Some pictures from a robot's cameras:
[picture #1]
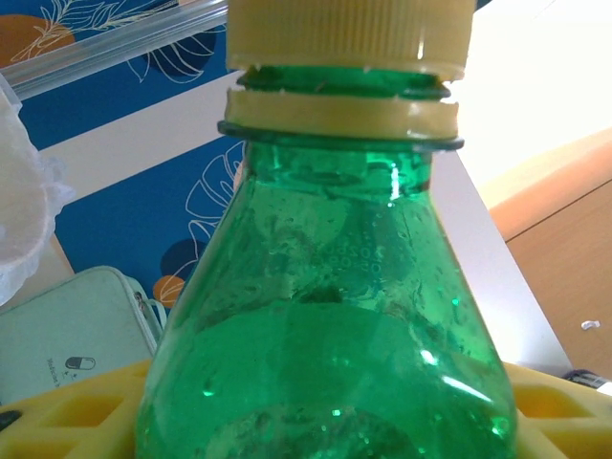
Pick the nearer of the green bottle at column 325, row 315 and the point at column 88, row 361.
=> the green bottle at column 325, row 315
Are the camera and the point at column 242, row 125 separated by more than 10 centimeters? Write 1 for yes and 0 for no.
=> 0
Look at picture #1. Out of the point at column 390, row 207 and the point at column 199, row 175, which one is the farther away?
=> the point at column 199, row 175
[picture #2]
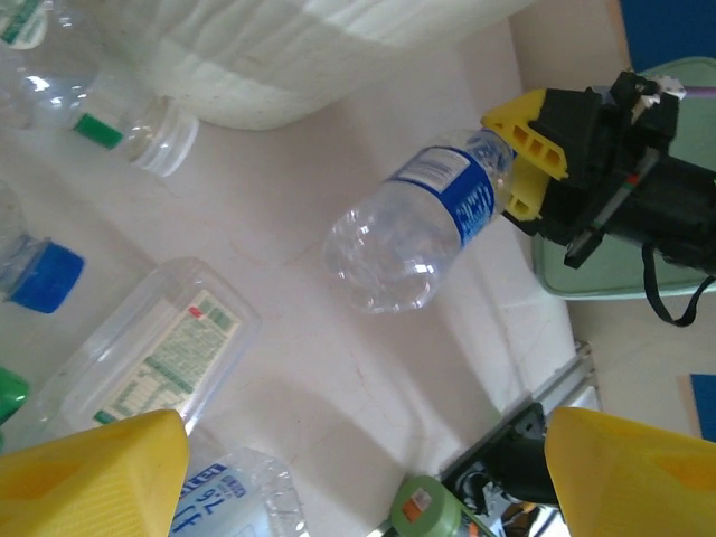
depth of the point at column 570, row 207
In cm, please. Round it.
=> 28 centimeters
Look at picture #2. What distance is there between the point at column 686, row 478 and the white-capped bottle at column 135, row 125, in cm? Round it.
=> 24 centimeters
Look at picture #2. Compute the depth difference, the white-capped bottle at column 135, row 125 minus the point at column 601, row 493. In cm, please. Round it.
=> 14 centimeters
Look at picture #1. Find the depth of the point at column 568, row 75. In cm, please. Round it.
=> 155 centimeters
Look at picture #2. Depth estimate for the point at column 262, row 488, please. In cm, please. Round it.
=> 22 centimeters
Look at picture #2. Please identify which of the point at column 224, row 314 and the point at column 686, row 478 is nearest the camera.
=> the point at column 686, row 478
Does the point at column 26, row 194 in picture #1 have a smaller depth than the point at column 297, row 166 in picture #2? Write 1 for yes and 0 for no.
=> 1
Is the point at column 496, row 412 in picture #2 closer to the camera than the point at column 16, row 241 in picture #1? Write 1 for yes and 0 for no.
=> 0
